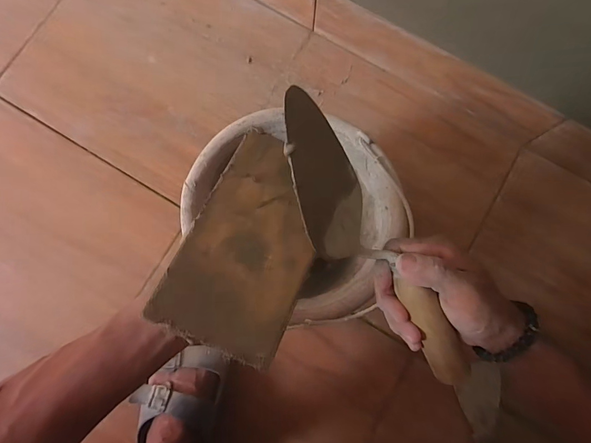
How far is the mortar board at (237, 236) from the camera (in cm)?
25.6
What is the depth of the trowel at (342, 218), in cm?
29.6
